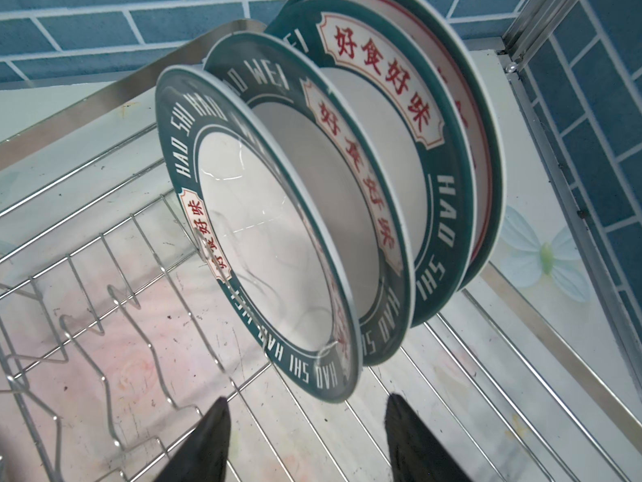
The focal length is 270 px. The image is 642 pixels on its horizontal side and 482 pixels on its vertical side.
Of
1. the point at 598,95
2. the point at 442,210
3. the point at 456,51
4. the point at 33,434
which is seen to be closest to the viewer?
the point at 456,51

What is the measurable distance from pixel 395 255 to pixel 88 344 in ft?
0.889

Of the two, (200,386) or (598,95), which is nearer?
(200,386)

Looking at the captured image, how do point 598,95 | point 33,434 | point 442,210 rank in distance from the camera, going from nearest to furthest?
point 442,210
point 33,434
point 598,95

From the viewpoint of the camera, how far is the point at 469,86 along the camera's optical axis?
0.327ft

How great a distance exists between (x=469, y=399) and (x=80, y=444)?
1.061ft

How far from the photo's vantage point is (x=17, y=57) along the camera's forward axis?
30.3cm

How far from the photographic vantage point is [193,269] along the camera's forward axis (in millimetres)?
250

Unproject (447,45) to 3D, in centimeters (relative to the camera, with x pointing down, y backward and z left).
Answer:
(-6.2, -9.9, -4.3)

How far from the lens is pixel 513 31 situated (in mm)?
402

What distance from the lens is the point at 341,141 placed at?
0.333ft

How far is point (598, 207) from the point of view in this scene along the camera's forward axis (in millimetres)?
353

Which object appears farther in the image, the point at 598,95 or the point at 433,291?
the point at 598,95

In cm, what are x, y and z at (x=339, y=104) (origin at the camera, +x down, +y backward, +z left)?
(-4.1, -9.1, -0.6)

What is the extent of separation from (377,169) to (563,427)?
298 mm

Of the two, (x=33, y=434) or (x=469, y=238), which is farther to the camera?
(x=33, y=434)

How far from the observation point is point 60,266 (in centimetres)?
24.0

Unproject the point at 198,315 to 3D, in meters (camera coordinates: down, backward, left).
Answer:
(0.064, -0.239, 0.111)

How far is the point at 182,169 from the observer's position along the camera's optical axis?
167 millimetres

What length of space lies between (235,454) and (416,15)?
0.908 ft

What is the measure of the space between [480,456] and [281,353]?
192 mm

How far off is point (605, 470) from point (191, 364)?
0.360 meters

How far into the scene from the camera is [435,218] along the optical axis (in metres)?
0.125
